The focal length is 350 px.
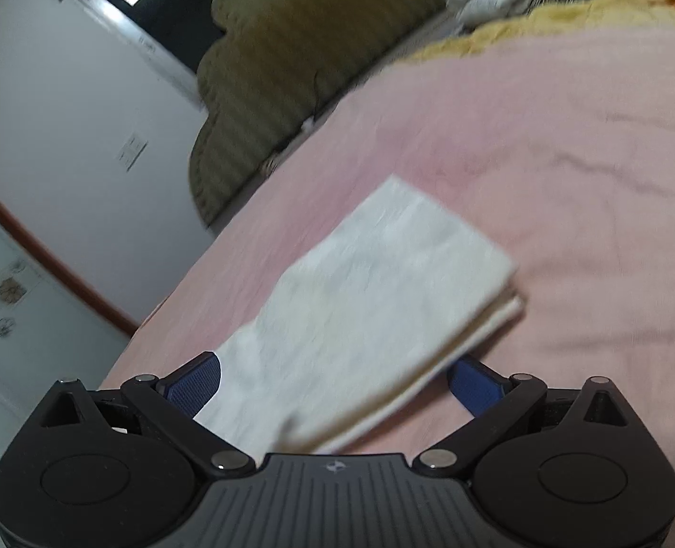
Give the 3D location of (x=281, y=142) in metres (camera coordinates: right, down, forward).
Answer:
(-0.236, -0.555, 1.416)

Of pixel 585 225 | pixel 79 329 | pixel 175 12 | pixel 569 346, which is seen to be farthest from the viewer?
pixel 79 329

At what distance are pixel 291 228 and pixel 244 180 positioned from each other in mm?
1144

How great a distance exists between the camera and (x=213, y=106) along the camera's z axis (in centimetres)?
132.8

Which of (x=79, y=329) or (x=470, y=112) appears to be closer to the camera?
(x=470, y=112)

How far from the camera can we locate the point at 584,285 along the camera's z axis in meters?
0.130

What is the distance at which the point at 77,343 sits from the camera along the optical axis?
1363 mm

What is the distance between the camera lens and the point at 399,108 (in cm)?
45.5

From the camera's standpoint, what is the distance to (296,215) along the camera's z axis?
1.560 ft

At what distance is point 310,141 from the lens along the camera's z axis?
2.420 ft

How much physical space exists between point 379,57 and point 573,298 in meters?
1.538

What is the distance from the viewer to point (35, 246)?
1.421 metres

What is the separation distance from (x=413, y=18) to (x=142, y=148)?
1373 millimetres

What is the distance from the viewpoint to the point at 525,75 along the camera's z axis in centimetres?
26.2

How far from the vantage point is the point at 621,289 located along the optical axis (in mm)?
114

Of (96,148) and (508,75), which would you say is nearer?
(508,75)

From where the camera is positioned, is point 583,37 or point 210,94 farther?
point 210,94

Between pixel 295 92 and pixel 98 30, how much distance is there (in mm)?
1073

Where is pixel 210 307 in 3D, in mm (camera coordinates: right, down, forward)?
(-194, 50, 514)

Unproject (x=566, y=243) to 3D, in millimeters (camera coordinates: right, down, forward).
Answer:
(113, -15, 148)

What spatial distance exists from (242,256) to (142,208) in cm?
127.8

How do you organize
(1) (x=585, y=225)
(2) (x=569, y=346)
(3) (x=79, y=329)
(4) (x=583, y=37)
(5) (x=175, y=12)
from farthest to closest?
1. (3) (x=79, y=329)
2. (5) (x=175, y=12)
3. (4) (x=583, y=37)
4. (1) (x=585, y=225)
5. (2) (x=569, y=346)

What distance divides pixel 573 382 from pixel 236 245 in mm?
587
